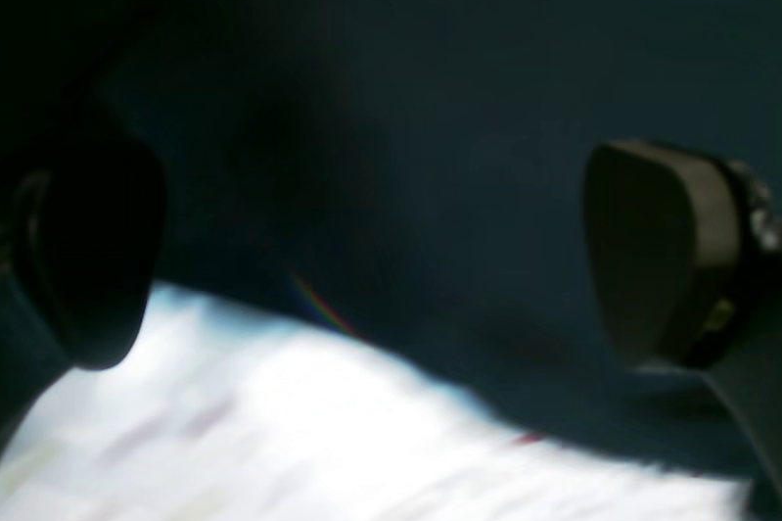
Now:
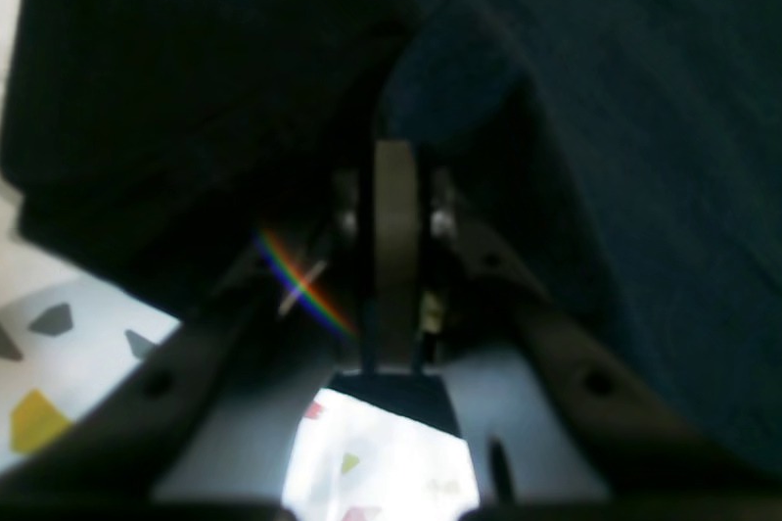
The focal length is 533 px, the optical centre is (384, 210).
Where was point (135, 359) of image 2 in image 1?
out of view
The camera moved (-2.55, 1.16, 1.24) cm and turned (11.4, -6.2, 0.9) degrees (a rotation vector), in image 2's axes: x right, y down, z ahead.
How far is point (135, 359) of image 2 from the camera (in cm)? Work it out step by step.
Same point in image 1: out of view, so can't triangulate
Depth ≈ 12.5 cm
